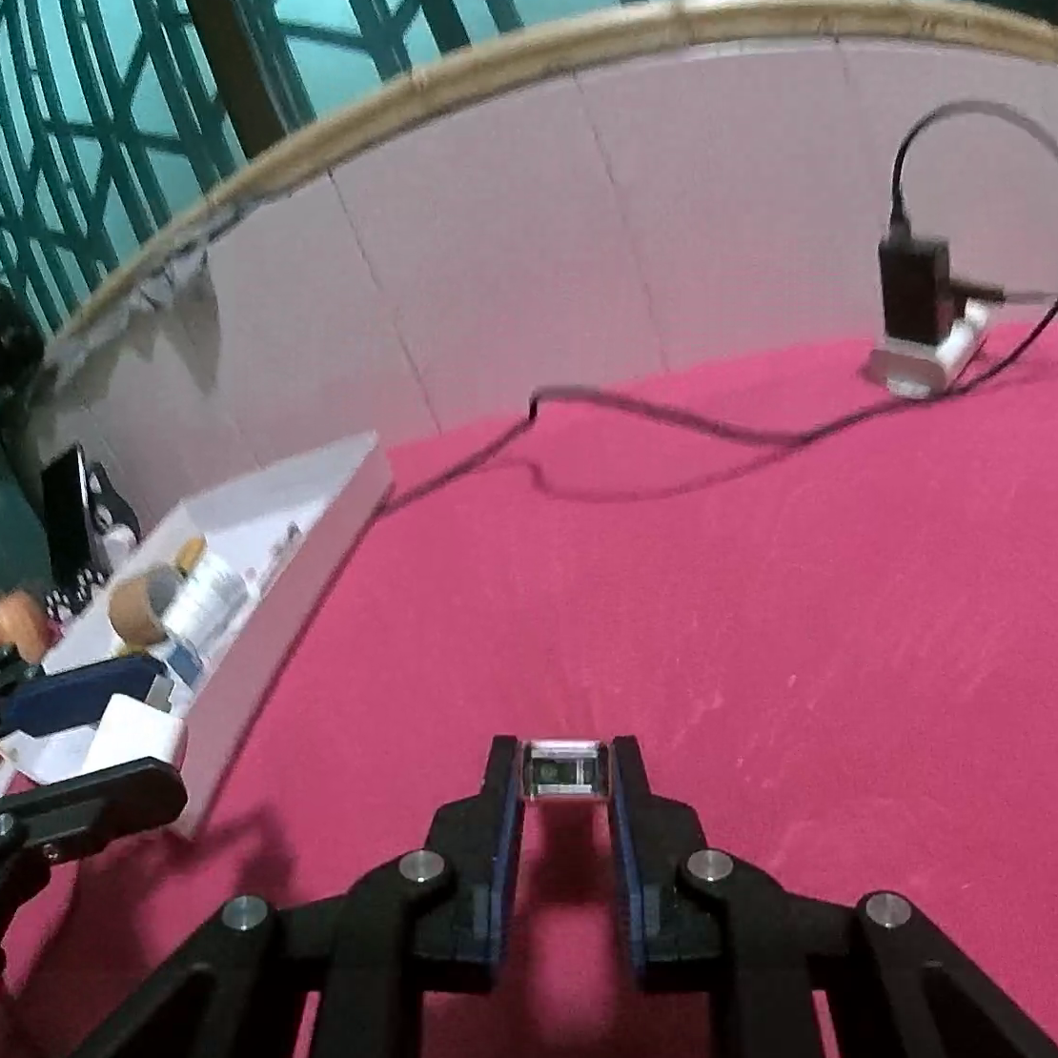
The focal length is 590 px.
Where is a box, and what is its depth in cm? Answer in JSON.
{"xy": [313, 566], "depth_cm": 32.2}
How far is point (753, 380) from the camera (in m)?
0.376
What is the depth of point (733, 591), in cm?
23.5
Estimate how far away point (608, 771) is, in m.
0.114
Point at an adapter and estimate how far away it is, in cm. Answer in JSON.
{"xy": [136, 735], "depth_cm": 12.2}
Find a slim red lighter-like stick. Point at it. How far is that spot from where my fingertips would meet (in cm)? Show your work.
Where the fingertips would meet: pixel (568, 761), depth: about 12.9 cm
Slim red lighter-like stick: pixel (562, 771), depth: about 11.5 cm
Forward = object depth - fingertip depth = 11.5 - 12.9 = -1.4 cm
Right of the fingertips: about -0.1 cm
Down from the fingertips: about -0.2 cm
Total distance = sqrt(forward^2 + right^2 + down^2) = sqrt((-1.4)^2 + (-0.1)^2 + (-0.2)^2) = 1.4 cm
